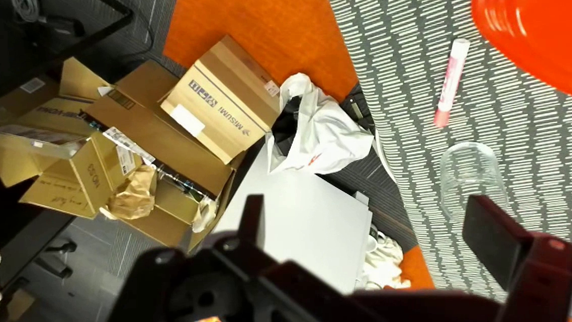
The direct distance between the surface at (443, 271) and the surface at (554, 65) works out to 0.43 meters.
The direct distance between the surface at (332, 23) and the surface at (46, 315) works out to 4.15 meters.
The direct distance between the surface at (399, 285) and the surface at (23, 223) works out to 1.53 meters.
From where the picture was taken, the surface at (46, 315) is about 3.74 meters away.
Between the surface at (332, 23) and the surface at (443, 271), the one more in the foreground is the surface at (443, 271).
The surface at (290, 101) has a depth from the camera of 1.21 meters.
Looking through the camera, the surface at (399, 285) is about 1.67 meters away.
